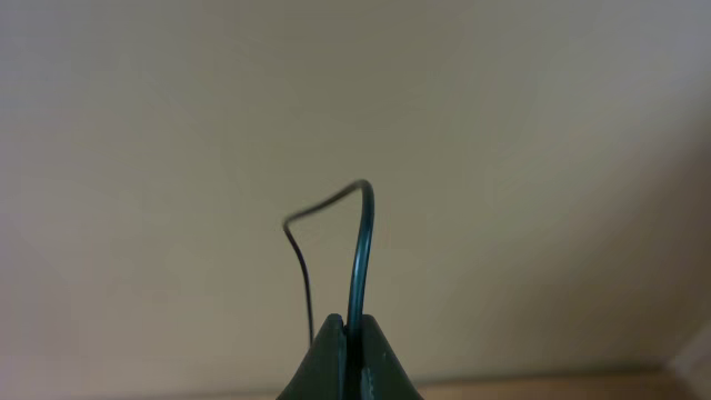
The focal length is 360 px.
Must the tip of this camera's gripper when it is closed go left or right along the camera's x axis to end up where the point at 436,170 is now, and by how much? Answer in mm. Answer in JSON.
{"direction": "right", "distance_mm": 98}

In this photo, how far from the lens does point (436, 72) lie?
14.00 inches

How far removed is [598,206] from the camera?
1.543 feet

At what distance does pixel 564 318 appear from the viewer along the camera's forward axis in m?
0.60

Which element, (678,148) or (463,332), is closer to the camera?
(678,148)

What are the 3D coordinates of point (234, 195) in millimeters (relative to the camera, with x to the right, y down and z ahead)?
(-135, -5, 417)

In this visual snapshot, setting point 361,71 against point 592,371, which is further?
point 592,371

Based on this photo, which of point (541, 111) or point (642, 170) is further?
point (642, 170)

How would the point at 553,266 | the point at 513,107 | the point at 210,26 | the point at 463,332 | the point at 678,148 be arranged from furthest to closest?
the point at 463,332, the point at 553,266, the point at 678,148, the point at 513,107, the point at 210,26

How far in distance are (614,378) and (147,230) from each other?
83.4 cm

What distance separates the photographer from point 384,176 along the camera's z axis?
1.375 feet

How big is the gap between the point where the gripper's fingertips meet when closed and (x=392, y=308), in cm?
47.5

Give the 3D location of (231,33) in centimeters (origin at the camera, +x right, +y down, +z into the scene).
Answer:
(-10.8, -14.8, 32.1)

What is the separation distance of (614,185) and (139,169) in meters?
0.57

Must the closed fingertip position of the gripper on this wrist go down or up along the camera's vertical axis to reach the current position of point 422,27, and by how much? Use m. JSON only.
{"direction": "up", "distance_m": 0.193}

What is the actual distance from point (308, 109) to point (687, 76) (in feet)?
1.32

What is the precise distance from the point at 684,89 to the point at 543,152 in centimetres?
15.5

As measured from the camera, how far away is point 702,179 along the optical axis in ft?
1.51

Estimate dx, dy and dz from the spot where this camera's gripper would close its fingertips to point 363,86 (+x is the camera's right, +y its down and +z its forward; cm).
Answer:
(1.2, -14.7, 26.3)

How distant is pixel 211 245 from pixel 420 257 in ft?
0.90

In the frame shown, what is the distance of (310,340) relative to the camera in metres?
0.57

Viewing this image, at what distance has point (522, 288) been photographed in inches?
21.57

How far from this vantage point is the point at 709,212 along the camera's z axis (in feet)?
1.61

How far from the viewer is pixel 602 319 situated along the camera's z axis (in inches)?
23.92

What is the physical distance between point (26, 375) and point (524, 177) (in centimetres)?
79.1

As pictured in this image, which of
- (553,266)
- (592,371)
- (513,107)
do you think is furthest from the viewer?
(592,371)

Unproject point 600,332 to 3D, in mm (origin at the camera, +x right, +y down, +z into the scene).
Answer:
(437, 235, 627)
